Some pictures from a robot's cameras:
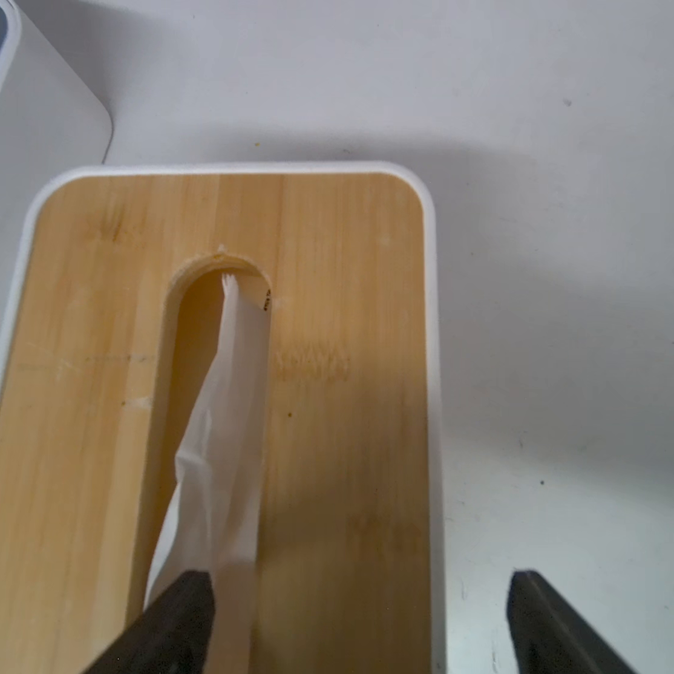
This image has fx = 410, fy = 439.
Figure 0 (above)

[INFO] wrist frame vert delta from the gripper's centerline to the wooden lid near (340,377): Up by 38 mm
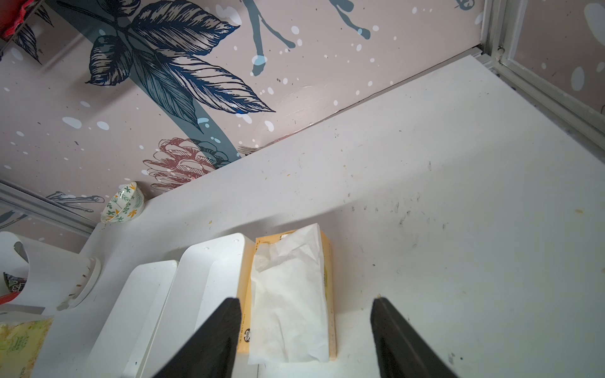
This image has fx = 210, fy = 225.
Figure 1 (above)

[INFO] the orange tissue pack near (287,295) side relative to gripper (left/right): Left
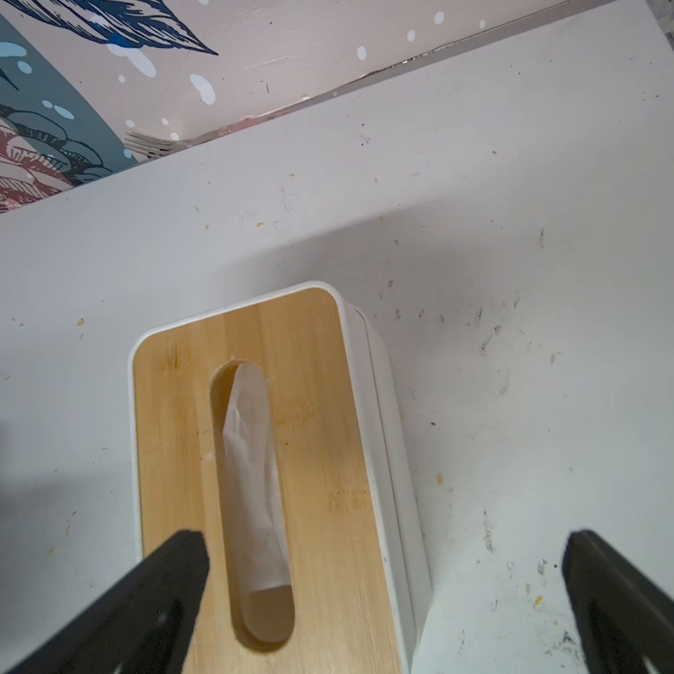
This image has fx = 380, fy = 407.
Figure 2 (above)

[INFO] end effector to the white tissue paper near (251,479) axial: 71 mm
